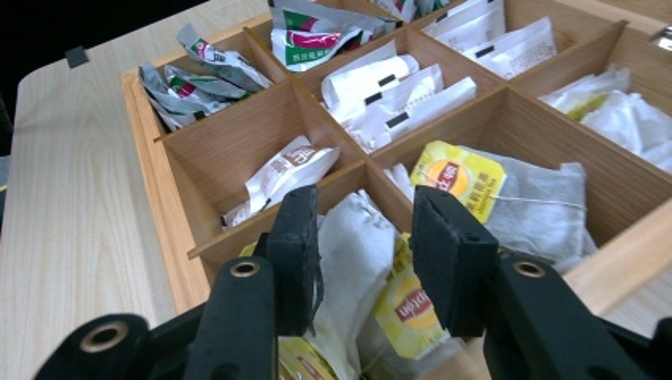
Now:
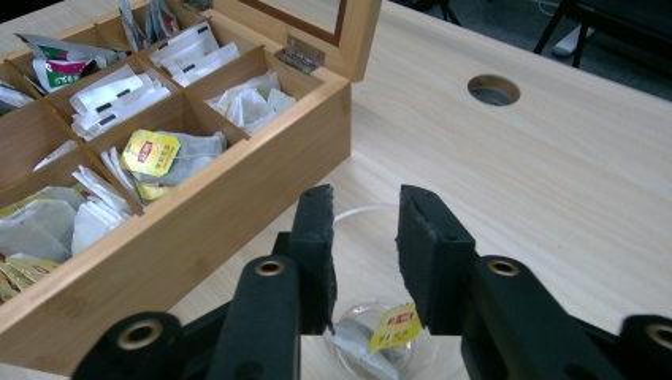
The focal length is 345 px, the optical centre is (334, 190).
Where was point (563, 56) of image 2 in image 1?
out of view
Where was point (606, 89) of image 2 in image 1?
out of view
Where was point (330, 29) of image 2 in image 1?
out of view
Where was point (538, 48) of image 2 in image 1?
out of view
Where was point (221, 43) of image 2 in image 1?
[509, 19]
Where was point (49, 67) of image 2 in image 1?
[290, 39]
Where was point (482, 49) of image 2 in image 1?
out of view
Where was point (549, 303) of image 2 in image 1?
on the gripper
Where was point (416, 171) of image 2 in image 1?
out of view
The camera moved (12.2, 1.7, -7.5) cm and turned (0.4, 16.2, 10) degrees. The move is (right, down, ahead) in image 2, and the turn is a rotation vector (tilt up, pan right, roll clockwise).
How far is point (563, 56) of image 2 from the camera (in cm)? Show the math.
Same point in image 1: out of view, so can't triangulate
Estimated depth ≈ 139.8 cm
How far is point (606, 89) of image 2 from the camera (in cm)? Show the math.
Same point in image 1: out of view, so can't triangulate
Estimated depth ≈ 33.3 cm
